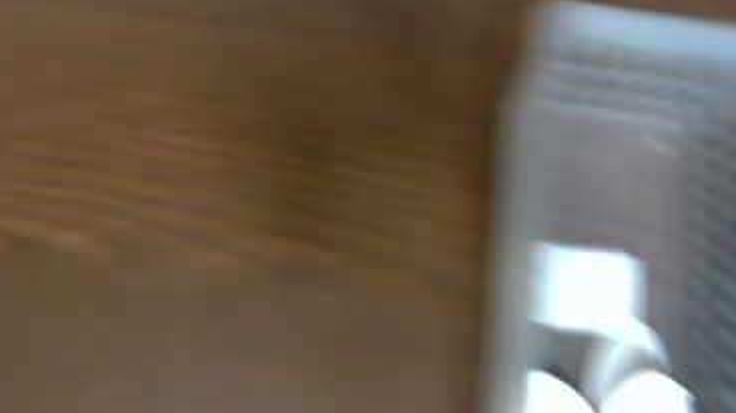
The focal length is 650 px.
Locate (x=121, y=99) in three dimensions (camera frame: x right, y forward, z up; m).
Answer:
(-0.138, 0.359, 0.060)

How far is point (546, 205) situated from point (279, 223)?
149 mm

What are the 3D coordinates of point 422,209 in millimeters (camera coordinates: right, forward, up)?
(29, 363, -2)

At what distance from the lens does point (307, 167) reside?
36.2 cm

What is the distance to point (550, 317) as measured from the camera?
1.158ft

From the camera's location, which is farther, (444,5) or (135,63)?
(444,5)

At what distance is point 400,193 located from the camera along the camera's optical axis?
36.4 cm

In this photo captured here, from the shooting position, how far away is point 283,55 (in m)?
0.378

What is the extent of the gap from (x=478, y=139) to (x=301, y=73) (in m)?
0.108

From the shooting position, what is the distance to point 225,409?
323 mm

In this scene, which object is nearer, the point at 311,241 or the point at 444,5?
the point at 311,241

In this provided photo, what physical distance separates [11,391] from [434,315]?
0.219 metres

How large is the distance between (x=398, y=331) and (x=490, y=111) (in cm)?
13.9

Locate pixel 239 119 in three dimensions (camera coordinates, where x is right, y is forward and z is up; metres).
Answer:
(-0.072, 0.364, 0.049)

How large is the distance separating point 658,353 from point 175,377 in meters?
0.256

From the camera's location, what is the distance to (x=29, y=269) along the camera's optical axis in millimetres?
329

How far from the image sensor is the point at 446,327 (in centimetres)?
34.8

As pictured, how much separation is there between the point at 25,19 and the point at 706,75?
36.9 cm

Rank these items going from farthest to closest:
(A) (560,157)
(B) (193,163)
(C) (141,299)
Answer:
(A) (560,157) > (B) (193,163) > (C) (141,299)

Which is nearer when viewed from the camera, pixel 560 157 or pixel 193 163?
pixel 193 163

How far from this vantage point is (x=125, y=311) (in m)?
0.330

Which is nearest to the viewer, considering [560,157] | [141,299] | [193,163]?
[141,299]

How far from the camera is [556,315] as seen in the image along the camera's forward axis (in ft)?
1.160
